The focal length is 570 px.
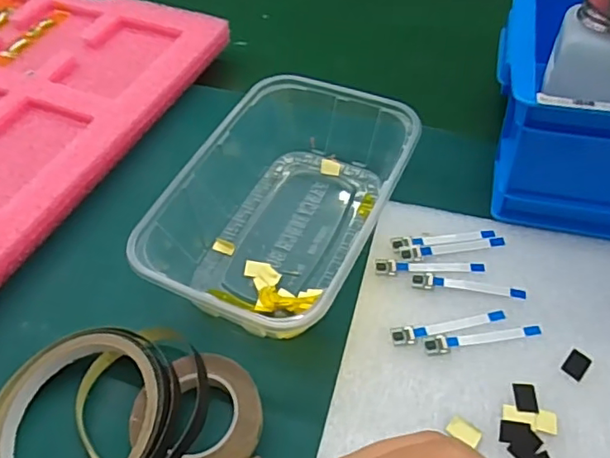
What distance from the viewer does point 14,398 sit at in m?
0.289

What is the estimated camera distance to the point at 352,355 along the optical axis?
0.950 ft

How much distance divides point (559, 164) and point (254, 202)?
18.3 centimetres

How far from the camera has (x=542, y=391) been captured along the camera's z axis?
0.888 feet

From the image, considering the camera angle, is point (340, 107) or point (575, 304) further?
point (340, 107)

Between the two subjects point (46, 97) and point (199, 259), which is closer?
point (199, 259)

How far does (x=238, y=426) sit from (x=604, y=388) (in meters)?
0.175

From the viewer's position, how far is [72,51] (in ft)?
1.571

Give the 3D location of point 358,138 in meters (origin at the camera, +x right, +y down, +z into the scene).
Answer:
(0.035, -0.060, 0.375)

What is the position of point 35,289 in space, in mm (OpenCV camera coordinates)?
(-165, 37, 348)

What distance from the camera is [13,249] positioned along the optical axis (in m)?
0.344

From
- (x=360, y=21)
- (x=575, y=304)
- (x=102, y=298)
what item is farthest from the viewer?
(x=360, y=21)

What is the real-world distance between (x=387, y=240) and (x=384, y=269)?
0.78 inches

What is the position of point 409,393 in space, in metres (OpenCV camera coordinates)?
(0.051, 0.080, 0.276)

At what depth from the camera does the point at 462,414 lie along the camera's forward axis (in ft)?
0.879

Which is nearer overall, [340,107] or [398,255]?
[398,255]

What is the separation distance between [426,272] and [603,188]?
0.105 metres

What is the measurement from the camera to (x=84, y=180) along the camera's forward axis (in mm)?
384

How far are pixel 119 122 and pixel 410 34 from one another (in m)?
0.298

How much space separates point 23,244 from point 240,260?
0.134 metres

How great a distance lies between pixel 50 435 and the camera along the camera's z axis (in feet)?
0.942

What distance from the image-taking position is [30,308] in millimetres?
338

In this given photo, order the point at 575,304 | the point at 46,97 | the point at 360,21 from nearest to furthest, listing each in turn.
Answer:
the point at 575,304, the point at 46,97, the point at 360,21
